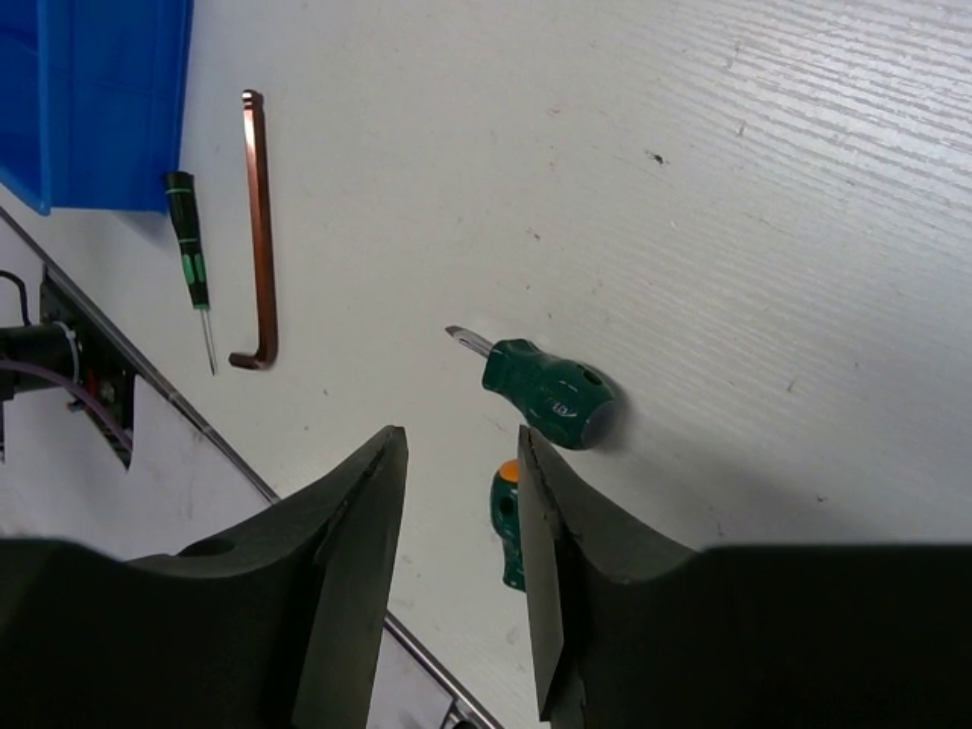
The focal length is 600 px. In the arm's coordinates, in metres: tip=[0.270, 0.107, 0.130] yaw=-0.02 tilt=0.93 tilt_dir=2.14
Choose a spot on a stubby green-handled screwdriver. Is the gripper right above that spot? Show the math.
Stubby green-handled screwdriver: pixel (565, 401)
Going straight down, the gripper lands at: (645, 378)
Error right in the image: about -0.022 m
Error up in the image: about -0.007 m
Image right, in the arm's axes = (cos(yaw), sin(yaw)) = (cos(-0.02), sin(-0.02)) = (1.000, -0.020)
Image up, in the arm's axes = (-sin(yaw), cos(yaw)) = (0.020, 1.000)
Move = error right * image right + error up * image up = -0.022 * (1.000, -0.020) + (-0.007) * (0.020, 1.000) = (-0.022, -0.007) m
New position = tip + move = (0.270, 0.107) + (-0.022, -0.007) = (0.248, 0.100) m
Distance to move = sqrt((-0.022)^2 + (-0.007)^2) = 0.023 m
Lined up (within 0.02 m)? 0.023 >= 0.02, so no
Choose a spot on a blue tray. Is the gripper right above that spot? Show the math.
Blue tray: pixel (93, 69)
Going straight down, the gripper lands at: (645, 378)
Error right in the image: about -0.345 m
Error up in the image: about 0.170 m
Image right, in the arm's axes = (cos(yaw), sin(yaw)) = (cos(-0.02), sin(-0.02)) = (1.000, -0.020)
Image up, in the arm's axes = (-sin(yaw), cos(yaw)) = (0.020, 1.000)
Move = error right * image right + error up * image up = -0.345 * (1.000, -0.020) + 0.170 * (0.020, 1.000) = (-0.342, 0.177) m
New position = tip + move = (0.270, 0.107) + (-0.342, 0.177) = (-0.072, 0.284) m
Distance to move = sqrt((-0.342)^2 + 0.177^2) = 0.385 m
Lined up (within 0.02 m)? 0.385 >= 0.02, so no
